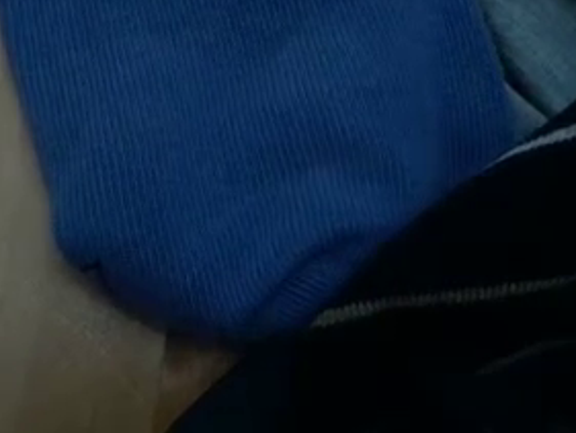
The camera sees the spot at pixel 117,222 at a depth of 10.3 cm.
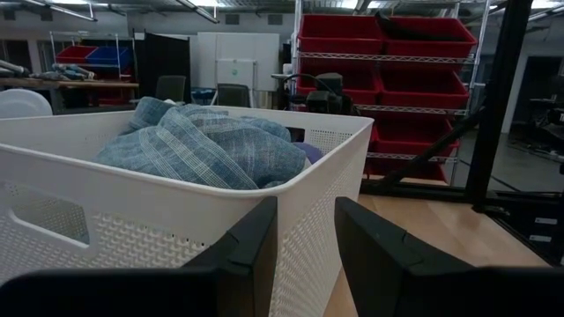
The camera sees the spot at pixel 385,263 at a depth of 6.8 cm.
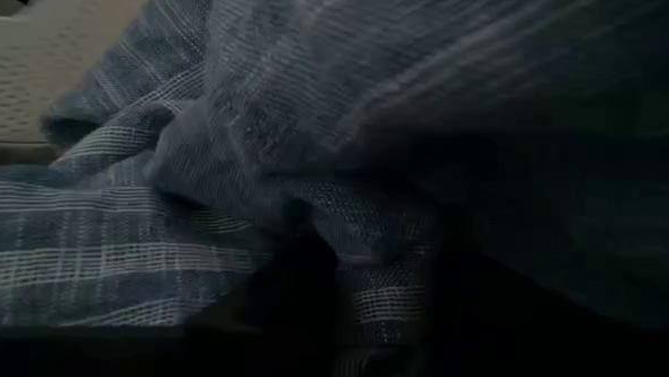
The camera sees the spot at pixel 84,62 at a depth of 32.3 cm.
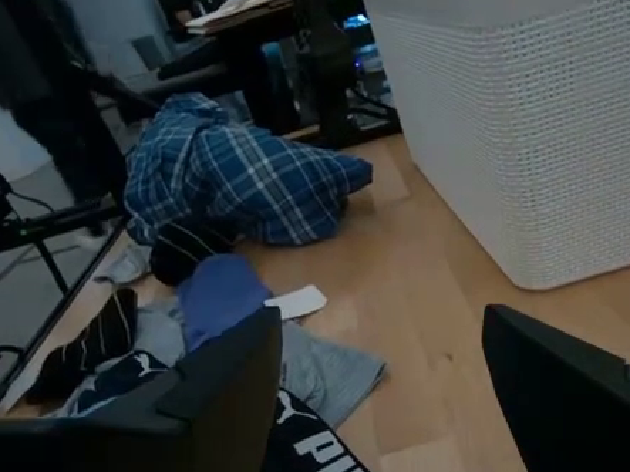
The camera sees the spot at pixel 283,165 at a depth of 50.4 cm.
